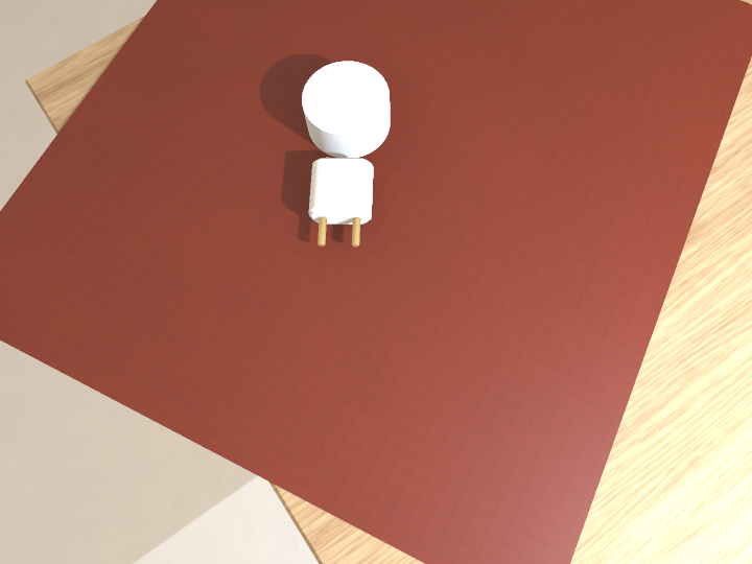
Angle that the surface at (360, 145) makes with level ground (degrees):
90
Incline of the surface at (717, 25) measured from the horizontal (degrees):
0
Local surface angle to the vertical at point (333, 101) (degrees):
90
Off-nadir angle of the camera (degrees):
20
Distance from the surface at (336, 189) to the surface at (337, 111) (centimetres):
4.8
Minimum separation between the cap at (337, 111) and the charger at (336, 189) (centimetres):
1.0
